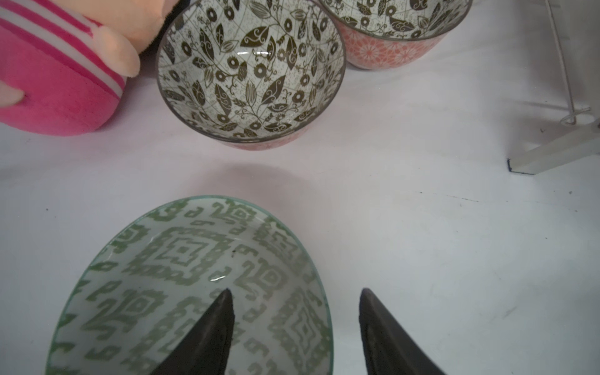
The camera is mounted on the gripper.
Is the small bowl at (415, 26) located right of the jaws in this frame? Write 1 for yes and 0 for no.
1

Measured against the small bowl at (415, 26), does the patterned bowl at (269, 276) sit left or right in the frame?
left

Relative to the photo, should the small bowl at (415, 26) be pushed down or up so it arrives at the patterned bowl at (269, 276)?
down

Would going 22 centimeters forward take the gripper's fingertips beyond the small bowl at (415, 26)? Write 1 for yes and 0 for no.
1

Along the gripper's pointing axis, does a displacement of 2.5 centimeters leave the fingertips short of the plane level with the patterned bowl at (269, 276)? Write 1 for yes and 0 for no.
1

